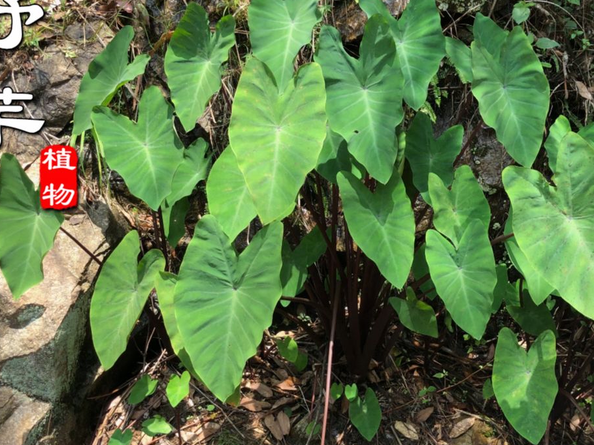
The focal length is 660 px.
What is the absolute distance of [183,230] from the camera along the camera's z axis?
2195 mm

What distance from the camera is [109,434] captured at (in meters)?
2.30

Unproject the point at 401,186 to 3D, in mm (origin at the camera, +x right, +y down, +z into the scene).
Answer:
(270, -94, 1680)

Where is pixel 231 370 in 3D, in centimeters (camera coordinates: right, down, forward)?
(-15, 35, 155)

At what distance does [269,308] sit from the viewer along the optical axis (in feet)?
5.18

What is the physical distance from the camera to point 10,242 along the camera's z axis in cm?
187

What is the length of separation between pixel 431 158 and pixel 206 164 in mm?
717

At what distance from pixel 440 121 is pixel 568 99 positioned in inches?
19.3

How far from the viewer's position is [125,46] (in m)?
2.10

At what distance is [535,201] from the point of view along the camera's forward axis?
1.42m

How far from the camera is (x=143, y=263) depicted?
1.93m

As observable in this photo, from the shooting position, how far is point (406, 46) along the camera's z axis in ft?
5.98

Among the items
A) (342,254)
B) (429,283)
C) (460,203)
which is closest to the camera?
(460,203)

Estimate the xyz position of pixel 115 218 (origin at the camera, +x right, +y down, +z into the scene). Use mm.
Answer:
(-651, -13, 2453)

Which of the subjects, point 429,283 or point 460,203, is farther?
point 429,283

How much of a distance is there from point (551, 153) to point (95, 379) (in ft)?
5.41

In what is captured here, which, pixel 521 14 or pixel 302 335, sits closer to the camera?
pixel 521 14

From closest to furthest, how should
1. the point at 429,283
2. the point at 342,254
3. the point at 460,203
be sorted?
the point at 460,203 → the point at 429,283 → the point at 342,254

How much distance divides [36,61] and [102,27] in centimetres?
28

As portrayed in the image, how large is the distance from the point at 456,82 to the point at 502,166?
0.35m

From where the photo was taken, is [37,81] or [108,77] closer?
[108,77]

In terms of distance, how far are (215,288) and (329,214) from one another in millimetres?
895

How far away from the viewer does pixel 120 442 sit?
1.97m
